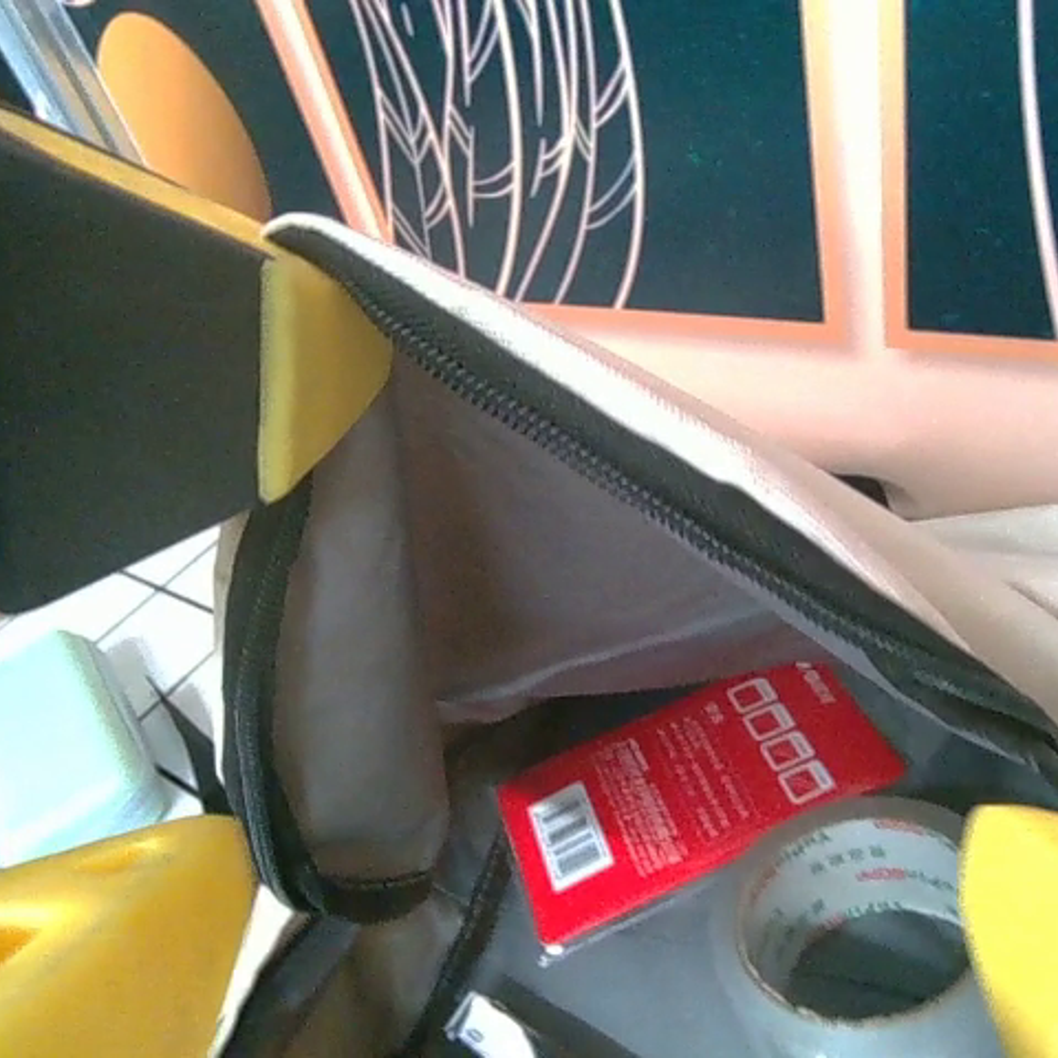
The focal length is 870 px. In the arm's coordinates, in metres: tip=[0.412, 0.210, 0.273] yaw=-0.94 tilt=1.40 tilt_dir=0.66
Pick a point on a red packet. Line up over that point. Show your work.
Red packet: at (695, 790)
Where the gripper would land: below the image
Error right in the image: about -0.008 m
Error up in the image: about 0.179 m
Image right, in the arm's axes = (cos(yaw), sin(yaw)) = (cos(-0.94), sin(-0.94)) = (0.590, -0.808)
Image up, in the arm's axes = (-sin(yaw), cos(yaw)) = (0.808, 0.590)
Move = error right * image right + error up * image up = -0.008 * (0.590, -0.808) + 0.179 * (0.808, 0.590) = (0.140, 0.112) m
Target = tip + move = (0.412, 0.210) + (0.140, 0.112) = (0.552, 0.322) m
Distance to move = sqrt(0.140^2 + 0.112^2) = 0.179 m
Lined up to begin with (within 0.02 m)? 0.179 >= 0.02, so no
